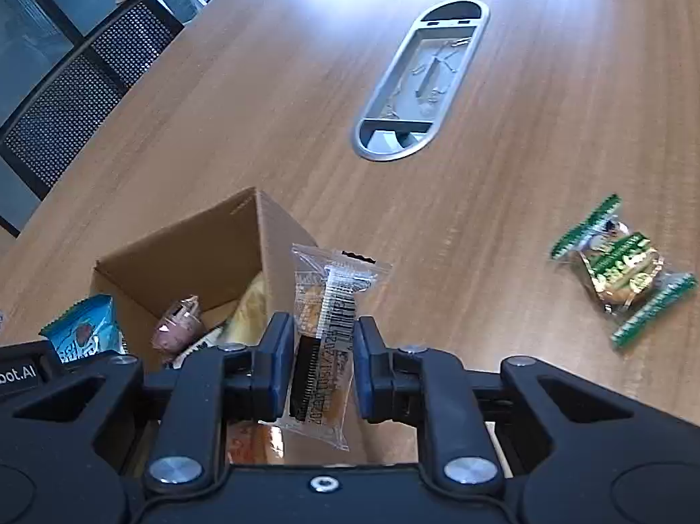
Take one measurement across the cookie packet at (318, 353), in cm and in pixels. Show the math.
Real size: about 5.1 cm
Opposite edges: (300, 433), (342, 253)
Size in the image = sqrt((342 - 300)^2 + (433 - 253)^2) = 185 px
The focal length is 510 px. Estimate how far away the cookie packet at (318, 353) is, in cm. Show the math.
Distance = focal length * real size / size in the image = 510 * 5.1 / 185 = 14.1 cm
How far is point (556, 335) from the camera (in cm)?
27.4
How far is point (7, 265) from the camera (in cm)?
67.4
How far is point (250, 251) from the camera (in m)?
0.36
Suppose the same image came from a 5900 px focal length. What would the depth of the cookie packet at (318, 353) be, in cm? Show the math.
Distance = focal length * real size / size in the image = 5900 * 5.1 / 185 = 162.6 cm
